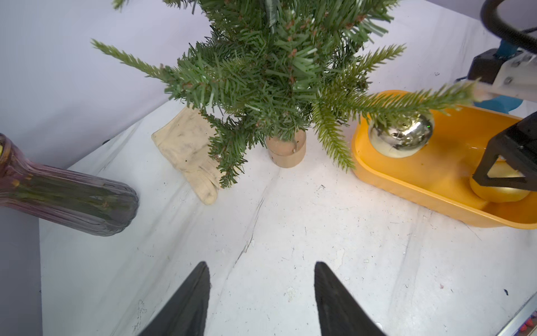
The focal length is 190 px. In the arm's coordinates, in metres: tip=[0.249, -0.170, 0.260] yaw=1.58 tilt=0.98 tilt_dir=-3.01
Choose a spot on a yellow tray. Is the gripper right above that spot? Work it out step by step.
Yellow tray: at (428, 177)
Spot straight below the gripper: (293, 275)
Gap right in the image ~ 0.243 m
Gap up in the image ~ 0.136 m
Image right, in the arm's axes = (cos(yaw), sin(yaw)) = (cos(1.58), sin(1.58)) = (-0.009, 1.000)
Image up, in the arm's axes = (-sin(yaw), cos(yaw)) = (-1.000, -0.009)
Move = gap right * image right + gap up * image up = 0.243 * (-0.009, 1.000) + 0.136 * (-1.000, -0.009) = (-0.138, 0.242) m
Target = tip + move = (0.249, -0.170) + (-0.138, 0.242) = (0.111, 0.072) m
Length of the move = sqrt((-0.138)**2 + 0.242**2) = 0.279 m
Lined up (within 0.02 m)? 0.279 >= 0.02, so no
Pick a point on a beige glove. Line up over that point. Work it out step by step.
Beige glove: at (181, 139)
Spot straight below the gripper: (293, 275)
Gap right in the image ~ -0.244 m
Gap up in the image ~ 0.271 m
Image right, in the arm's axes = (cos(yaw), sin(yaw)) = (cos(1.58), sin(1.58)) = (-0.009, 1.000)
Image up, in the arm's axes = (-sin(yaw), cos(yaw)) = (-1.000, -0.009)
Move = gap right * image right + gap up * image up = -0.244 * (-0.009, 1.000) + 0.271 * (-1.000, -0.009) = (-0.269, -0.246) m
Target = tip + move = (0.249, -0.170) + (-0.269, -0.246) = (-0.020, -0.416) m
Length of the move = sqrt((-0.269)**2 + (-0.246)**2) = 0.365 m
Lined up before the move (within 0.02 m)? 0.365 >= 0.02, so no
